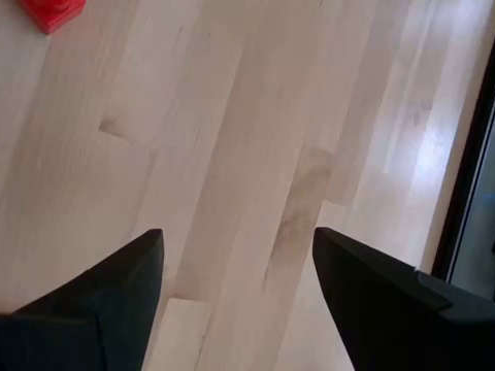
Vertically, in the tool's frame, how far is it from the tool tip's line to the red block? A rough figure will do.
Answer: Shift 8 cm up to line up.
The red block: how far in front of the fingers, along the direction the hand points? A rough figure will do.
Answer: About 13 cm along the axis.
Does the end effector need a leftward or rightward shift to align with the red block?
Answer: Left, I think.
